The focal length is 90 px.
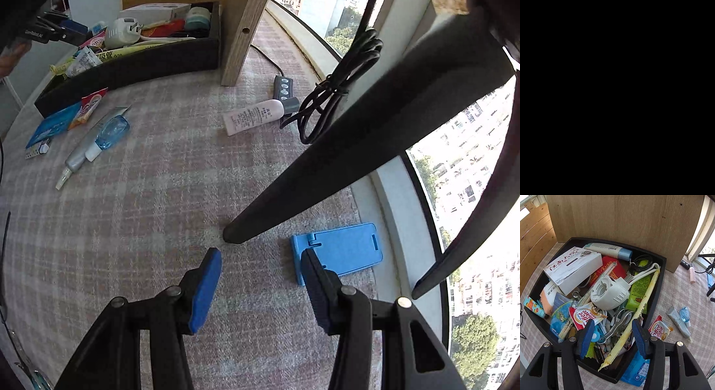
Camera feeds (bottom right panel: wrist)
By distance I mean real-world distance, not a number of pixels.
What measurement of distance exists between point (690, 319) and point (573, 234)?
50.1cm

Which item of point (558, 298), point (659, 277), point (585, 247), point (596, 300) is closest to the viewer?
point (596, 300)

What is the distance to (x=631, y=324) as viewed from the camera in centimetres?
14.5

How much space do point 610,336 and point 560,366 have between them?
0.205m

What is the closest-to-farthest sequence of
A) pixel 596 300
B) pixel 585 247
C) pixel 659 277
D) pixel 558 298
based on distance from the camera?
pixel 596 300 < pixel 558 298 < pixel 659 277 < pixel 585 247

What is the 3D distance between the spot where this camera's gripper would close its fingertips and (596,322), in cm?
3.9

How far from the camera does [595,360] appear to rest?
161mm

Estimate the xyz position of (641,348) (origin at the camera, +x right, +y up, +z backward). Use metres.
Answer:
(0.023, -0.052, -0.072)

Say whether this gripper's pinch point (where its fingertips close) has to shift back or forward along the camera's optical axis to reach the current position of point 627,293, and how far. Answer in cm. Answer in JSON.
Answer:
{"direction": "forward", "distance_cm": 2.9}

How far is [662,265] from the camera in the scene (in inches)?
8.27

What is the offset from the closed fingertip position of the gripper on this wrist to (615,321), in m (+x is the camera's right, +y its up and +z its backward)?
(0.002, -0.012, -0.030)

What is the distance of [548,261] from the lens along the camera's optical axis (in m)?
0.312

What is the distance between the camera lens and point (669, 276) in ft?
0.810

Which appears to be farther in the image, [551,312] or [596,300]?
[551,312]

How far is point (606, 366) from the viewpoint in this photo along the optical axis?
14.7 cm

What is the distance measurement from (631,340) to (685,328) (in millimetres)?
158

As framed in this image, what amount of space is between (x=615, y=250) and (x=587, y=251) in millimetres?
71

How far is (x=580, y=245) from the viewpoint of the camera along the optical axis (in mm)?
298

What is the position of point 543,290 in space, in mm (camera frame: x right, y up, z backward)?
(-205, 8, -195)

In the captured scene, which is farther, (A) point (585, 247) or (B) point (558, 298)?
(A) point (585, 247)

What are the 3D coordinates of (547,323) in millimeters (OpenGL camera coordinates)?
(-205, -89, -199)

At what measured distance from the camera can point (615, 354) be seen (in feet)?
0.398

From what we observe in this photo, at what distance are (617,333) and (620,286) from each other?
3.24 inches

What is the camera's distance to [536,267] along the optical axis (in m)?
0.307

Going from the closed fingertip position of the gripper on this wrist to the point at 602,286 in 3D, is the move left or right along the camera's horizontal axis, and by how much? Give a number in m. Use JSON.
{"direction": "left", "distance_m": 0.022}

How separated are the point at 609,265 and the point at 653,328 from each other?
0.172m

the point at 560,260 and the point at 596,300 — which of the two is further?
the point at 560,260
